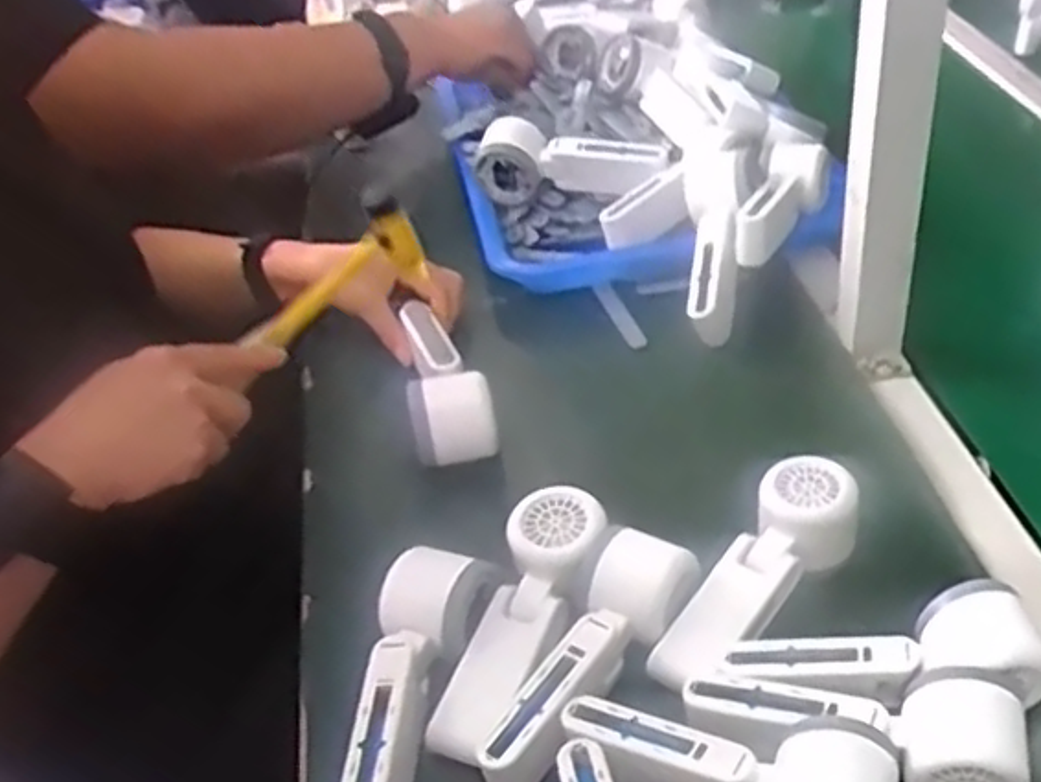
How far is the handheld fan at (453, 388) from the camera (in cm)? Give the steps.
Opposite edges: (415, 299), (449, 466)
Actual size ≈ 12.2 cm
Size in pixels = sqrt((449 - 415)^2 + (466 - 299)^2) = 170 px
Focal length ≈ 1030 px
Distance from the camera = focal length * actual size / size in pixels = 1030 * 12.2 / 170 = 73.9 cm
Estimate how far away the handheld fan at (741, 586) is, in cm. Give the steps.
Opposite edges: (827, 457), (677, 690)
Actual size ≈ 16.3 cm
Size in pixels = sqrt((827 - 677)^2 + (690 - 457)^2) = 277 px
Distance from the camera = focal length * actual size / size in pixels = 1030 * 16.3 / 277 = 60.6 cm
